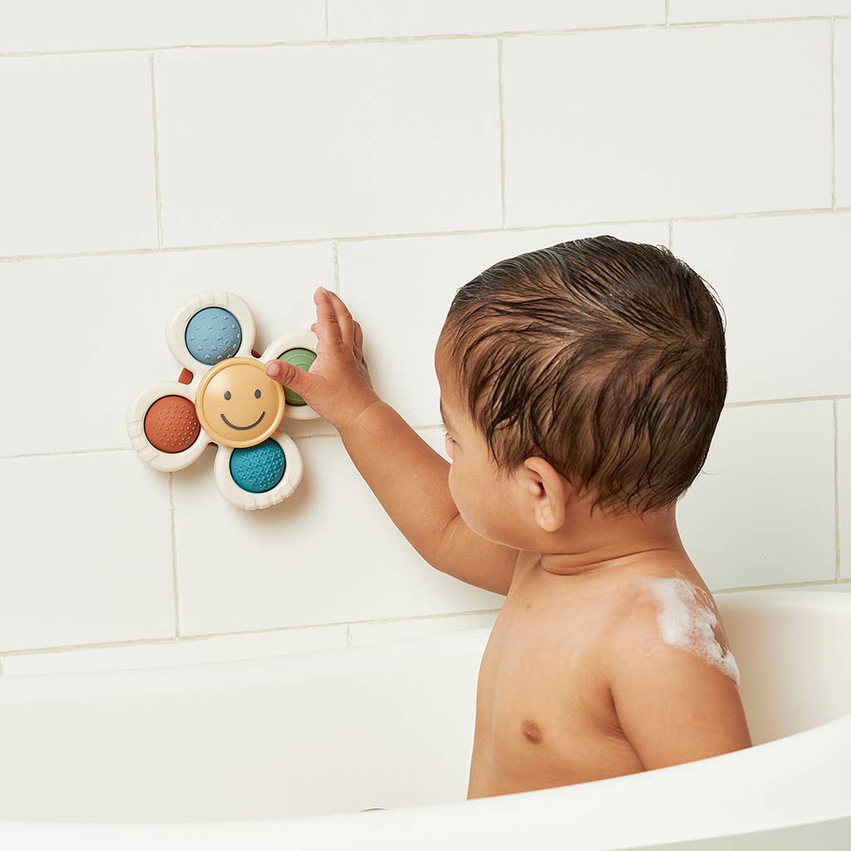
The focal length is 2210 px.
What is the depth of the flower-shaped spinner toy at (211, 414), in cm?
126.4
